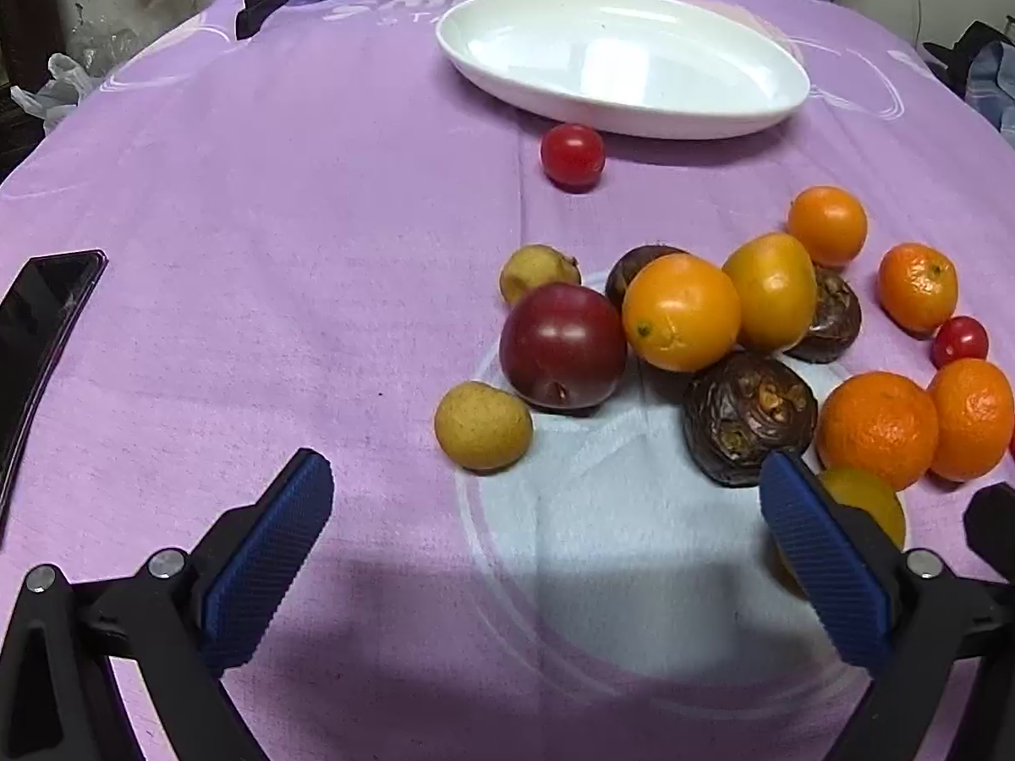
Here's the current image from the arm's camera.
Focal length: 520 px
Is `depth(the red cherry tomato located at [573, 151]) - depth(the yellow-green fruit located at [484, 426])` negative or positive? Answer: positive
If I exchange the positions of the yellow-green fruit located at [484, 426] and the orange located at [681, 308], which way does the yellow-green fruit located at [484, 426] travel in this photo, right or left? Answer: right
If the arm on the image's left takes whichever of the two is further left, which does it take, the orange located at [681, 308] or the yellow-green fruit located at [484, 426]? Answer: the yellow-green fruit
